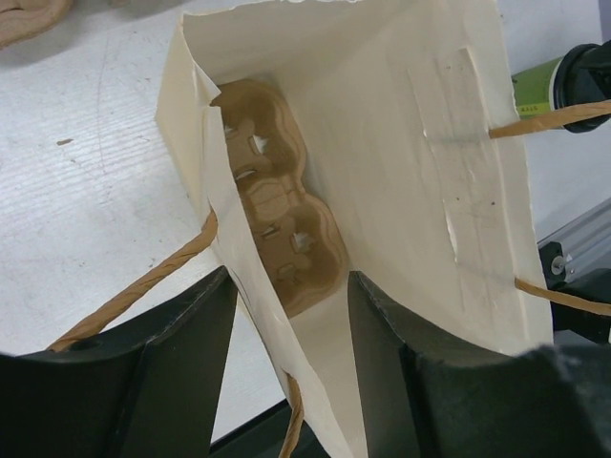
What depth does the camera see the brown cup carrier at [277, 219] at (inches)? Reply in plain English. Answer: The brown cup carrier at [277, 219] has a depth from the camera of 14.1 inches.
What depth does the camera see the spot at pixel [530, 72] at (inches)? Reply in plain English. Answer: The spot at pixel [530, 72] has a depth from the camera of 16.8 inches.
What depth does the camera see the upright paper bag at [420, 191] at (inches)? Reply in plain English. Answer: The upright paper bag at [420, 191] has a depth from the camera of 8.8 inches.
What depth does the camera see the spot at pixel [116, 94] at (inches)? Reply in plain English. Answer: The spot at pixel [116, 94] has a depth from the camera of 13.0 inches.
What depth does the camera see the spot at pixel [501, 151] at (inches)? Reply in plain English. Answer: The spot at pixel [501, 151] has a depth from the camera of 6.4 inches.
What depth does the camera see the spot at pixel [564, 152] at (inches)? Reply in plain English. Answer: The spot at pixel [564, 152] has a depth from the camera of 21.8 inches.
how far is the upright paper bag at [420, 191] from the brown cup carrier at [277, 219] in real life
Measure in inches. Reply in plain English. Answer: Taking depth into account, the brown cup carrier at [277, 219] and the upright paper bag at [420, 191] are 6.5 inches apart.
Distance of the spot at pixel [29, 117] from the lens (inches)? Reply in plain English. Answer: The photo places the spot at pixel [29, 117] at a depth of 12.1 inches.
